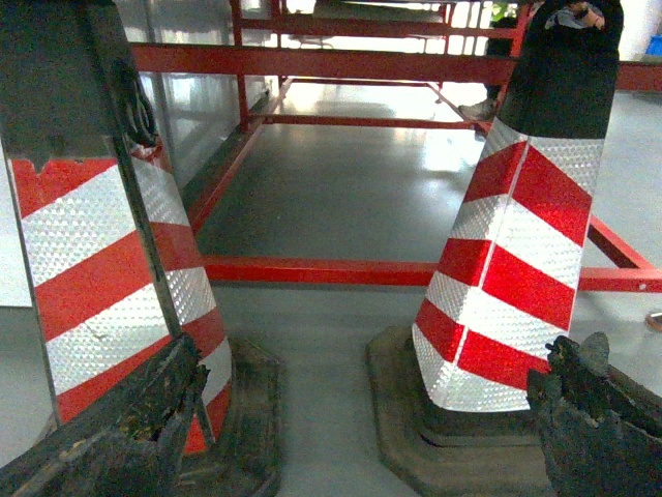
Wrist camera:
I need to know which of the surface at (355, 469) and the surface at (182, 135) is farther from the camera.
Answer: Comparing how far the surface at (355, 469) and the surface at (182, 135) are from the camera, the farther is the surface at (182, 135).
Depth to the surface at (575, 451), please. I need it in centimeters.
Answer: The surface at (575, 451) sits 8.5 centimeters from the camera.
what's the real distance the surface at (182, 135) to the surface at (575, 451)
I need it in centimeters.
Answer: As the crow flies, the surface at (182, 135) to the surface at (575, 451) is 139.5 centimeters.
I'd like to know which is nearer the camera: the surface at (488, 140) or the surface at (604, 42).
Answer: Out of the surface at (488, 140) and the surface at (604, 42), closest to the camera is the surface at (604, 42).
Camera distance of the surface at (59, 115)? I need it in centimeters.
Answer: The camera sees the surface at (59, 115) at a depth of 36.8 centimeters.
